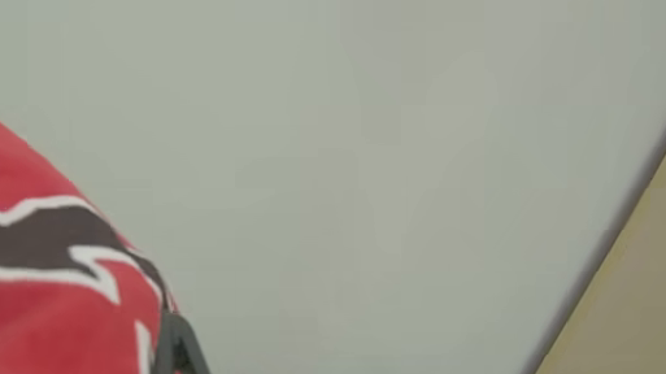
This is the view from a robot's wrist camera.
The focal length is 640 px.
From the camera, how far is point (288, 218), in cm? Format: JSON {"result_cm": 65.4}
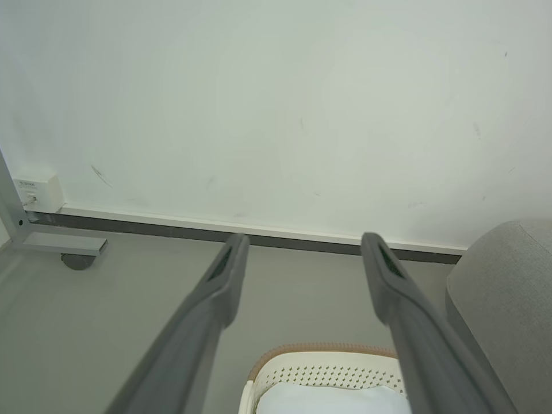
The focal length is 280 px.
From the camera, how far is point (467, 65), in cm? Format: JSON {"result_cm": 55.2}
